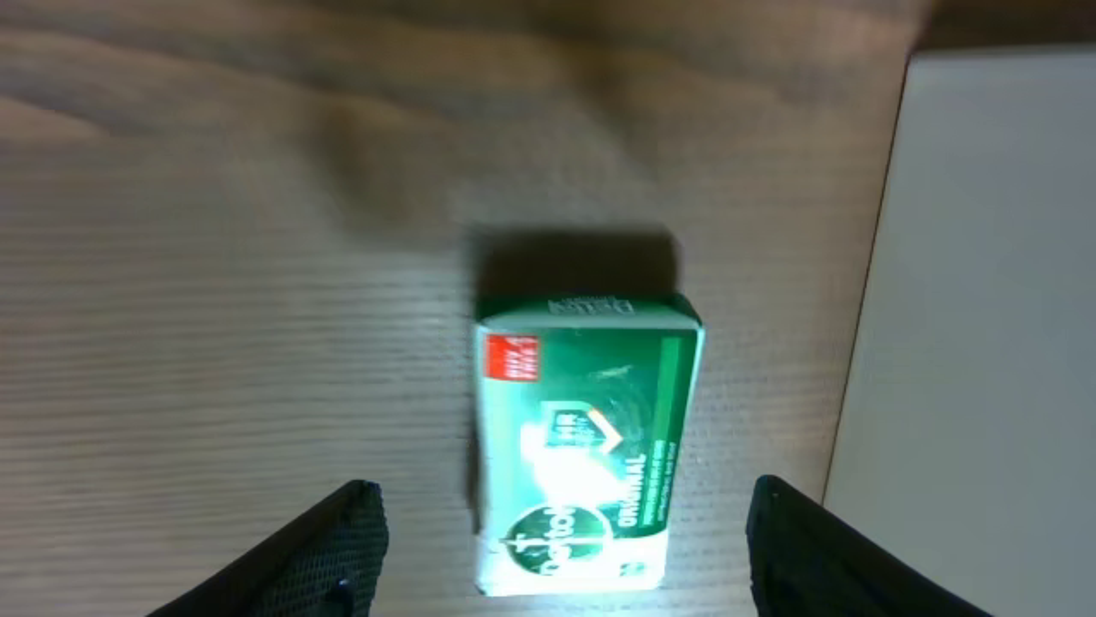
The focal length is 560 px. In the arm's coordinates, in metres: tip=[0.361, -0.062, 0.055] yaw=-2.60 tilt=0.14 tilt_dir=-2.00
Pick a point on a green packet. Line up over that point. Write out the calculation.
Green packet: at (588, 360)
Spot straight below the gripper: (529, 393)
Gap right in the image: about 0.014 m
Gap up in the image: about 0.008 m
Image right, in the arm's axes = (cos(yaw), sin(yaw)) = (cos(-2.60), sin(-2.60)) = (-0.857, -0.516)
Image up, in the arm's axes = (-sin(yaw), cos(yaw)) = (0.516, -0.857)
Move = gap right * image right + gap up * image up = 0.014 * (-0.857, -0.516) + 0.008 * (0.516, -0.857) = (-0.008, -0.014) m
New position = tip + move = (0.361, -0.062) + (-0.008, -0.014) = (0.353, -0.076) m
Length of the move = sqrt((-0.008)^2 + (-0.014)^2) = 0.016 m
Lined up before the move (within 0.02 m)? 0.016 < 0.02, so yes
